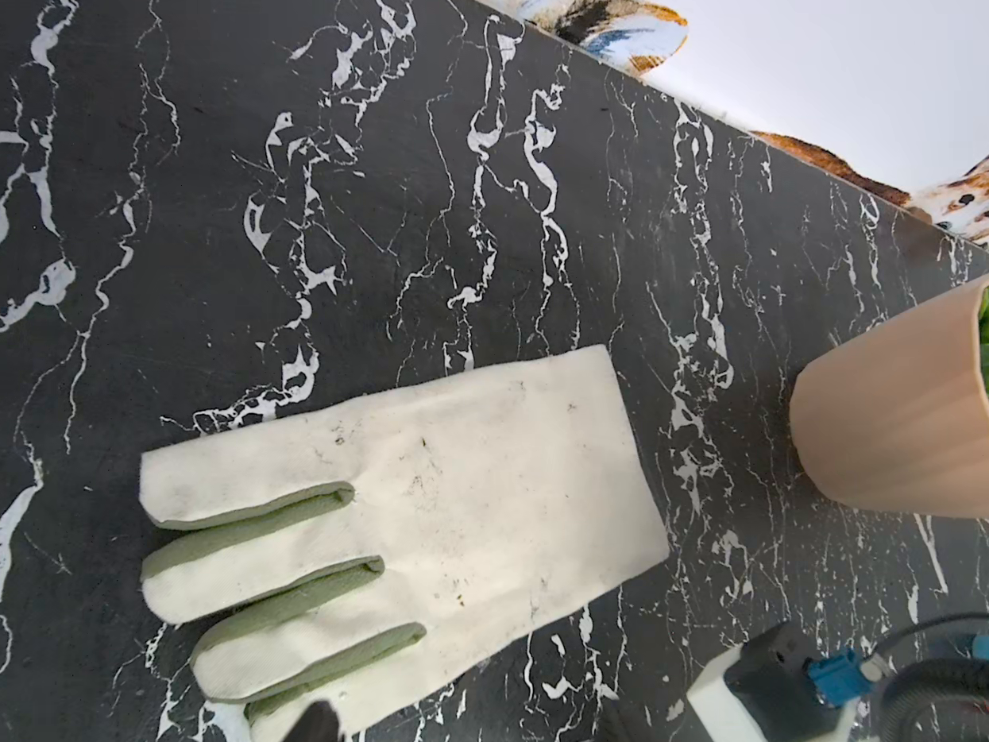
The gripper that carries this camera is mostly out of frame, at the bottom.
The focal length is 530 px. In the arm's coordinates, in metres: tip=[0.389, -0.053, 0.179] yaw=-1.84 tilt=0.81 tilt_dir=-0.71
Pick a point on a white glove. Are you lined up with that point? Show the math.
White glove: at (423, 517)
Where the gripper would land if lowered straight down: (330, 638)
Offset right in the picture: about 0.042 m
Offset up in the picture: about 0.051 m
Picture right, in the arm's axes = (cos(yaw), sin(yaw)) = (cos(-1.84), sin(-1.84)) = (-0.266, -0.964)
Picture up, in the arm's axes = (-sin(yaw), cos(yaw)) = (0.964, -0.266)
Move = offset right * picture right + offset up * picture up = 0.042 * (-0.266, -0.964) + 0.051 * (0.964, -0.266) = (0.038, -0.054) m
Target = tip + move = (0.389, -0.053) + (0.038, -0.054) = (0.427, -0.107) m
Distance to move = sqrt(0.038^2 + (-0.054)^2) = 0.066 m
Lined up (within 0.02 m)? 0.066 >= 0.02, so no
